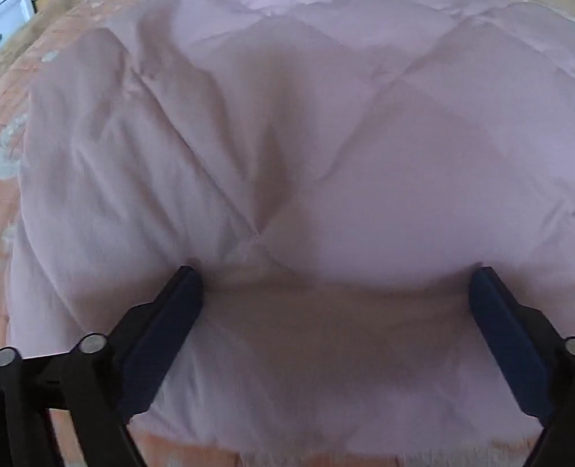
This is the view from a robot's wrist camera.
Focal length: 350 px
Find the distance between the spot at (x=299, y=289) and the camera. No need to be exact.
about 5 inches

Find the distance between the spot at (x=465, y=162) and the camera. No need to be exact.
about 5 inches

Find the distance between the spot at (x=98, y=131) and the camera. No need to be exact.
about 5 inches

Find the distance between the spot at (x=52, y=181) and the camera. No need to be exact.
about 5 inches

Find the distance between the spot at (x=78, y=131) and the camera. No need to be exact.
about 6 inches

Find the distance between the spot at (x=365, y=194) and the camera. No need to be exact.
about 5 inches

